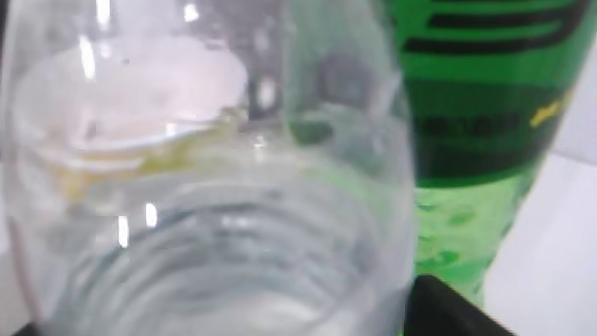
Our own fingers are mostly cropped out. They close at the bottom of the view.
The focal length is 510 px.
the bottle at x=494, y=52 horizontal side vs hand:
right
